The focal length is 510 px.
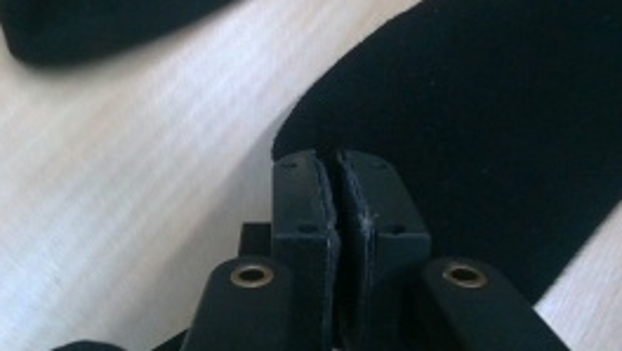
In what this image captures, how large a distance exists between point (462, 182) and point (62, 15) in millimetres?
123

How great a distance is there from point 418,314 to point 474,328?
1.3 cm

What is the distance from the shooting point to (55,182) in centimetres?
12.8

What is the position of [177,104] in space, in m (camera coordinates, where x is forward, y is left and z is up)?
(0.142, 0.037, 0.020)

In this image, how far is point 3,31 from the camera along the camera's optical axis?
0.143 meters

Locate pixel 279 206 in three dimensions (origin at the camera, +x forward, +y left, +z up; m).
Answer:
(0.088, 0.006, -0.005)

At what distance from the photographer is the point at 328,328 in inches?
3.24

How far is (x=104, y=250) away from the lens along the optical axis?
0.123 meters

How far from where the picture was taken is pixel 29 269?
118mm

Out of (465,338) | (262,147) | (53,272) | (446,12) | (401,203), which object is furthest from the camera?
(446,12)

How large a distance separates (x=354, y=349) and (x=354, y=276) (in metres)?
0.012

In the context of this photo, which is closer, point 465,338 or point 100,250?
point 465,338

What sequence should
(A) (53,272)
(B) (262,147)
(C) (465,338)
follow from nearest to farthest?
(C) (465,338) < (A) (53,272) < (B) (262,147)

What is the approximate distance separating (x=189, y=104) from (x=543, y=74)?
0.106 meters

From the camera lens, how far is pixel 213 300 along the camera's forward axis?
0.068 metres

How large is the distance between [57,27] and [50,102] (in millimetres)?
25

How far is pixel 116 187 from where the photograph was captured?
130mm

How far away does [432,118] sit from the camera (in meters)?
0.140

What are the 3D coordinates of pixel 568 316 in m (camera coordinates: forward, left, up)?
(0.134, -0.066, -0.036)

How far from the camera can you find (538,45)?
0.164 metres

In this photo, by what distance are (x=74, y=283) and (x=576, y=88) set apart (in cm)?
15.2

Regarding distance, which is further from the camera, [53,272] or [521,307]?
[53,272]

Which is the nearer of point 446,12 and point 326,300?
point 326,300
